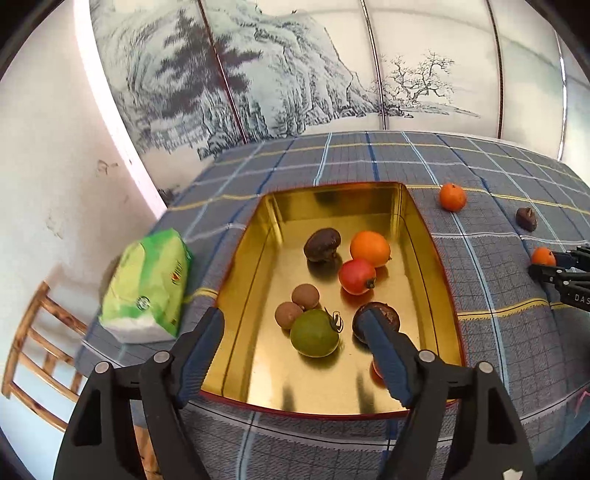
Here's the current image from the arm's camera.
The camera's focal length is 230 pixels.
Operator: How broad is the green fruit?
[A] 2.0 centimeters
[B] 3.7 centimeters
Robot: [B] 3.7 centimeters
Operator: Which is closer to where the photo was taken from, the gold tin tray or the large orange at column 369, row 245?
[A] the large orange
[B] the gold tin tray
Robot: [B] the gold tin tray
Operator: How far off is the green fruit from whoever took this picture?
[A] 15.7 centimeters
[B] 22.7 centimeters
[C] 10.8 centimeters
[D] 32.9 centimeters
Robot: [A] 15.7 centimeters
